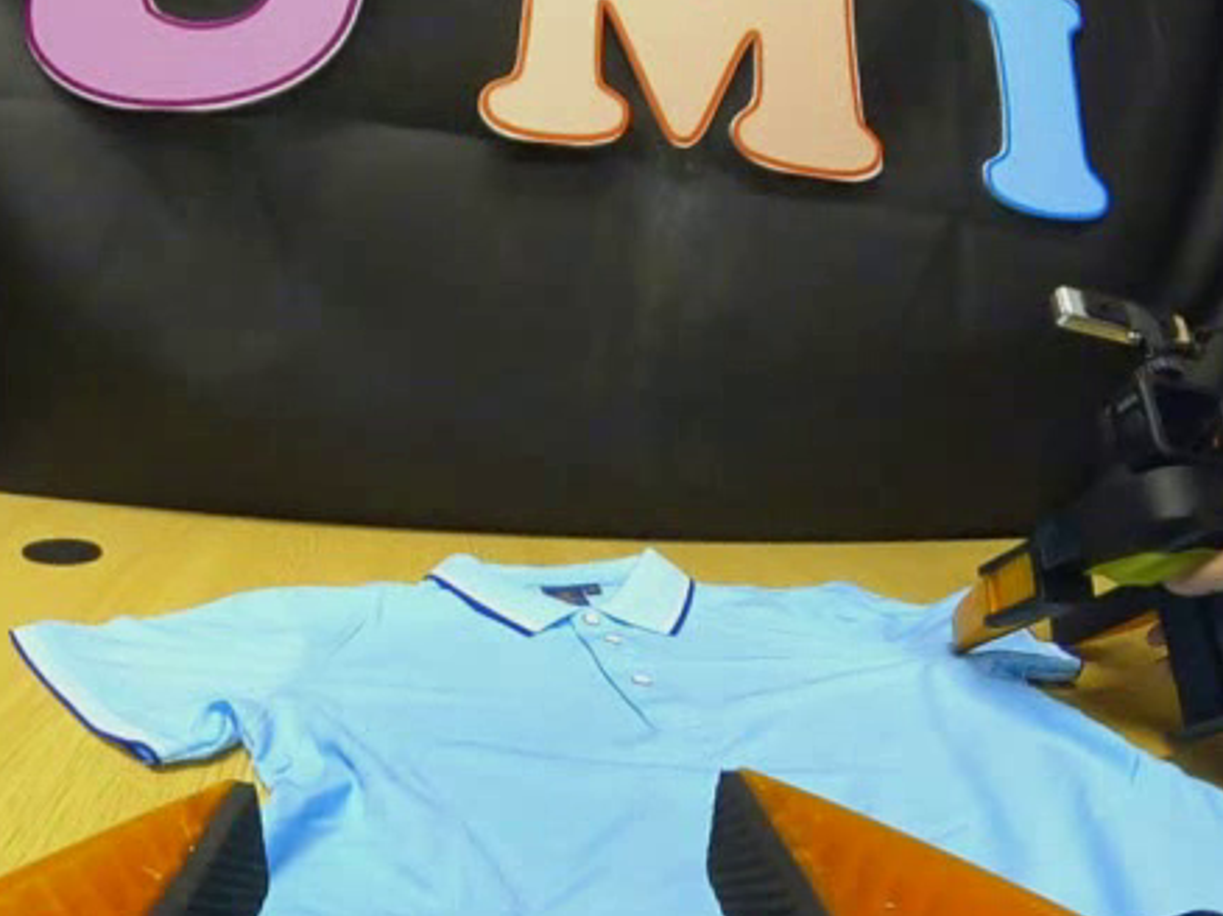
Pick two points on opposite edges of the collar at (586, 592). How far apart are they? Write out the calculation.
Actual span ≈ 14.6 cm
Edges: (453, 592), (691, 592)
Span in the image = 691 - 453 = 238 px
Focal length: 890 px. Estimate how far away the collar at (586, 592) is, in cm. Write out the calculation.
Distance = focal length * actual span / span in the image = 890 * 14.6 / 238 = 54.6 cm
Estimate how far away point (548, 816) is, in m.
0.280
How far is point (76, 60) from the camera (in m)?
0.571
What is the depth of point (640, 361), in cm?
66.7
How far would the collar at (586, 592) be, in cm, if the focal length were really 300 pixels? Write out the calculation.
Distance = focal length * actual span / span in the image = 300 * 14.6 / 238 = 18.4 cm
